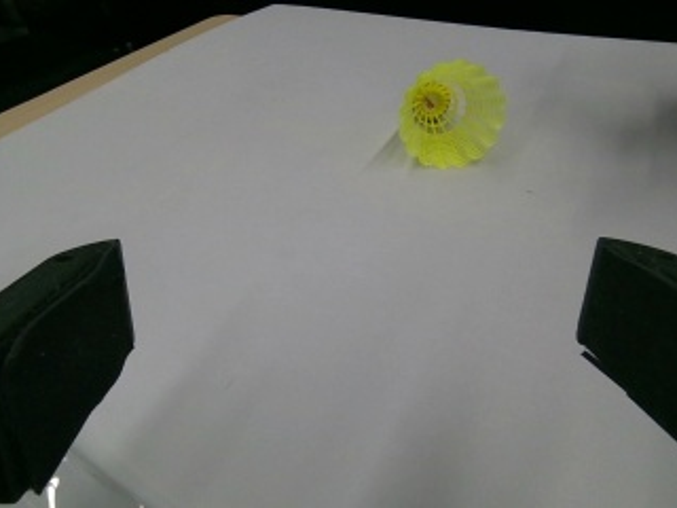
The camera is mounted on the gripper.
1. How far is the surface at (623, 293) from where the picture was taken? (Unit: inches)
Roughly 3.1 in.
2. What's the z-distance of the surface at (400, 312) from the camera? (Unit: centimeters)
Close to 21.4 cm.
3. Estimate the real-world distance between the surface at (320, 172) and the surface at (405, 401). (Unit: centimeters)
Estimated: 16.7 cm.
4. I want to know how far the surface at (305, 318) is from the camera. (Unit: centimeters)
Its depth is about 21.2 cm.
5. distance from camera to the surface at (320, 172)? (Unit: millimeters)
Around 300 mm.
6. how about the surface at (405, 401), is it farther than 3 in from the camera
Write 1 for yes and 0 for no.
1
